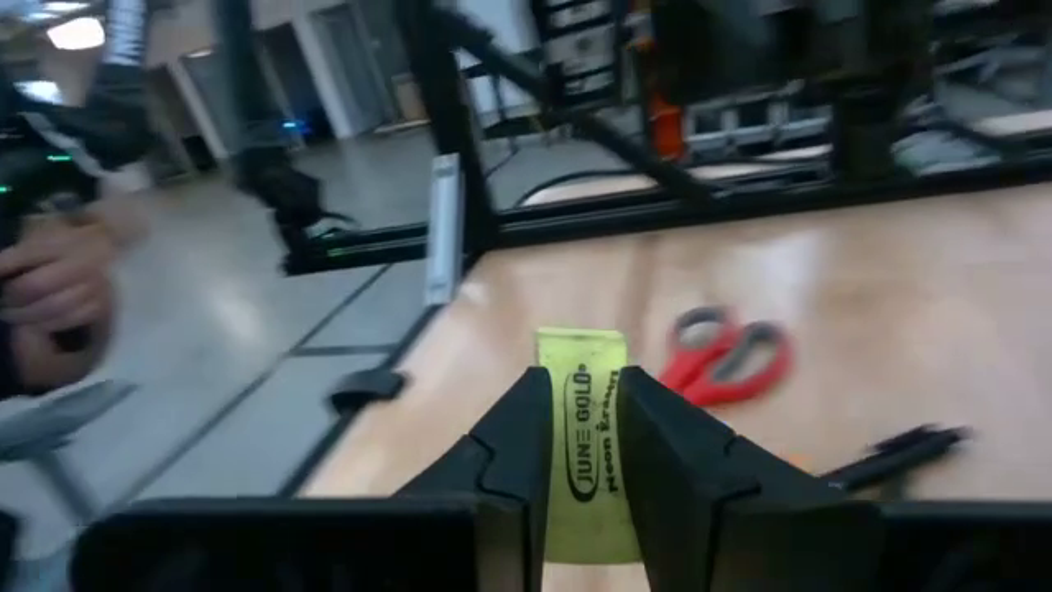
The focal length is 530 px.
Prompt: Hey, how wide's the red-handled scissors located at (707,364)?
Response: roughly 6.2 cm

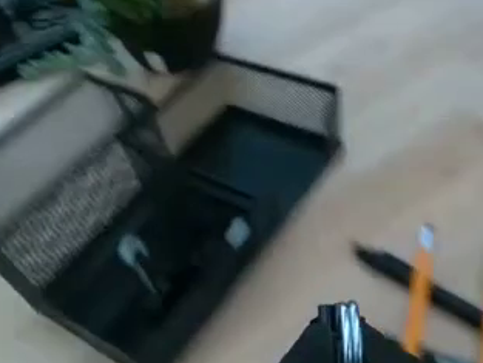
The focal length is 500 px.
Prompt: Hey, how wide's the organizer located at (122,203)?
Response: roughly 13.5 cm

